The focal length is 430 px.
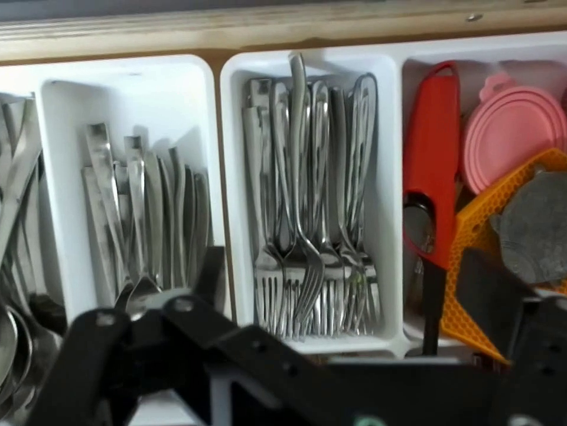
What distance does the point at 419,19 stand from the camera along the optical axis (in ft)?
0.936

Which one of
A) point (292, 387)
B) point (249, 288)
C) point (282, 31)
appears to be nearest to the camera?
point (292, 387)

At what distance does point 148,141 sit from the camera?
0.343m

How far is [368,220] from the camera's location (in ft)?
1.152

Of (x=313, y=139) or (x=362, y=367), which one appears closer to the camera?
(x=362, y=367)

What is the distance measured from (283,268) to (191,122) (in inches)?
5.40

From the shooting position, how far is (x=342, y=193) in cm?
34.3

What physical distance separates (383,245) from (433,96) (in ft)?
0.377

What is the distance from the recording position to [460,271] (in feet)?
0.530

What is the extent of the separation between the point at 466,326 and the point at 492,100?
16.8 cm

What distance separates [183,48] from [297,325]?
0.225 metres

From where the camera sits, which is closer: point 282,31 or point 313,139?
point 282,31

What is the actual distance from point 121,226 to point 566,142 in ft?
1.148

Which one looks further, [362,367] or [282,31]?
[282,31]

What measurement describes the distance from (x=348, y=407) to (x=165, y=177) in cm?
29.3

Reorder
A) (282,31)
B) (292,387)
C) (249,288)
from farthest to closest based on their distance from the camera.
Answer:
(249,288) > (282,31) > (292,387)

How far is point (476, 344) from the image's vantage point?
0.331 metres

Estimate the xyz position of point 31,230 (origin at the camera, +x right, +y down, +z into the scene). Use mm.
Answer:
(-202, 14, 336)

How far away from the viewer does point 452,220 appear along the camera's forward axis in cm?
32.1

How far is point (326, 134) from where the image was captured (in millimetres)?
335

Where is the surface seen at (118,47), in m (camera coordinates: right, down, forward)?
(-0.113, -0.113, 0.289)

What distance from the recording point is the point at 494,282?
14.0 centimetres

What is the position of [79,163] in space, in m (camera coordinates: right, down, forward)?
(-0.162, -0.039, 0.335)
